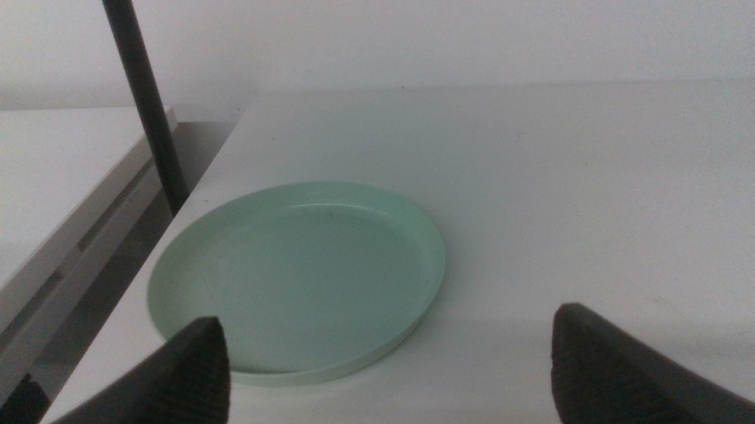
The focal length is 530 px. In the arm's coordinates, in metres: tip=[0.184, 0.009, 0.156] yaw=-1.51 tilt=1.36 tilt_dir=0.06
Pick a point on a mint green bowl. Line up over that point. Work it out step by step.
Mint green bowl: at (310, 263)
Spot straight below the gripper: below the picture
Offset right in the picture ≈ -0.051 m
Offset up in the picture ≈ 0.205 m
Picture right, in the arm's axes = (cos(yaw), sin(yaw)) = (cos(-1.51), sin(-1.51)) = (0.061, -0.998)
Picture up, in the arm's axes = (-sin(yaw), cos(yaw)) = (0.998, 0.061)
Move = offset right × picture right + offset up × picture up = -0.051 × (0.061, -0.998) + 0.205 × (0.998, 0.061) = (0.201, 0.063) m
Goal = tip + move = (0.184, 0.009) + (0.201, 0.063) = (0.385, 0.072) m
Length of the move = √(0.201² + 0.063²) = 0.211 m
Lined up before the move (within 0.02 m)? 0.211 ≥ 0.02, so no
